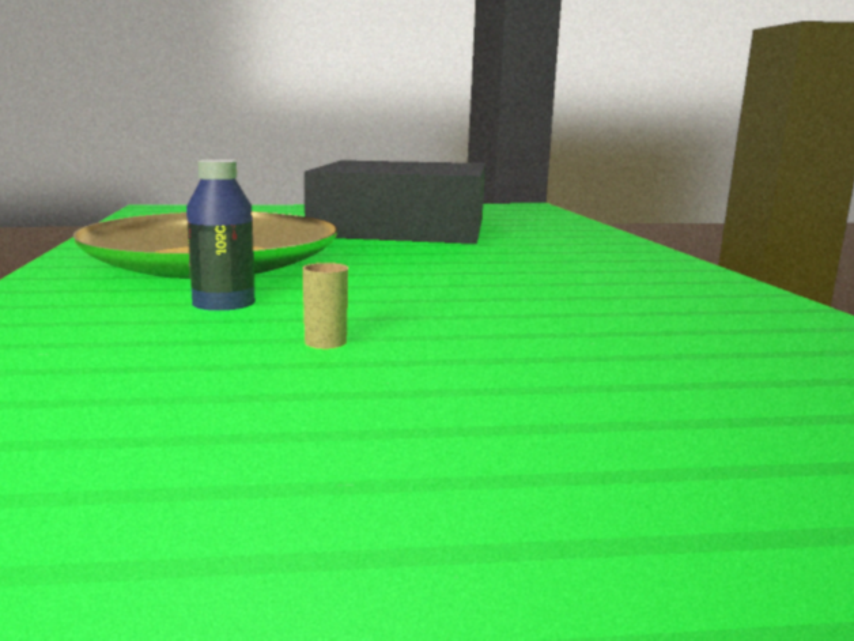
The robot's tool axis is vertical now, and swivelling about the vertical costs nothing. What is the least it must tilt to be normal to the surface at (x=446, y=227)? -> 90 degrees
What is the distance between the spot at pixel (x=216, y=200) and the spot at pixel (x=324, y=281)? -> 5.4 inches
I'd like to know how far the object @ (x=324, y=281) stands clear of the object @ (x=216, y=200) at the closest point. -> 3.8 inches
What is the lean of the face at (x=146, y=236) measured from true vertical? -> 60 degrees
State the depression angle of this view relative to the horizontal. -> 16 degrees
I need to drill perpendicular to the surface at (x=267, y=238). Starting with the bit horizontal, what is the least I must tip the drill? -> 66 degrees
